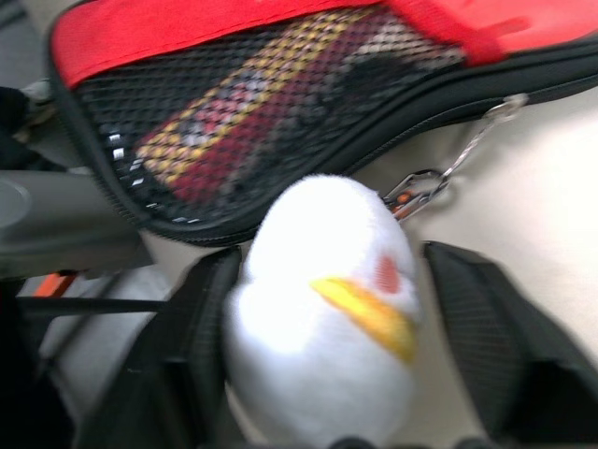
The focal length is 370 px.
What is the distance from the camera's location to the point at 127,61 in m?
0.12

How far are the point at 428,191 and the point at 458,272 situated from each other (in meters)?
0.04

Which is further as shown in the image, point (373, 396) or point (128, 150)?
point (128, 150)

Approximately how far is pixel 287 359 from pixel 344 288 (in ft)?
0.06

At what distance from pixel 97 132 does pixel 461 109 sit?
114 millimetres

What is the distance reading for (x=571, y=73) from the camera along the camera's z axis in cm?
11.0

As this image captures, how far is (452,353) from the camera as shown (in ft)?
0.27

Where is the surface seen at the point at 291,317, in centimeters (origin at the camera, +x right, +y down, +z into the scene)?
(-0.1, 1.8, 7.2)

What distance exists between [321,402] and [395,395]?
1.5 centimetres

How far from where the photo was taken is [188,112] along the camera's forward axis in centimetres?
11.6

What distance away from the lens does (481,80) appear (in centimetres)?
11.0

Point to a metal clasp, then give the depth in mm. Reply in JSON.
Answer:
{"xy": [424, 182], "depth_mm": 121}

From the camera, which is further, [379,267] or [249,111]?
[249,111]

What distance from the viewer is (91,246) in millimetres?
341

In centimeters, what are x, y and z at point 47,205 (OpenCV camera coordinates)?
(-20.2, -1.6, 29.9)

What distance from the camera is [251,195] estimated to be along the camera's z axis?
0.349 ft

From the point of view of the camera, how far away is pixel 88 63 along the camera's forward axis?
4.88 inches
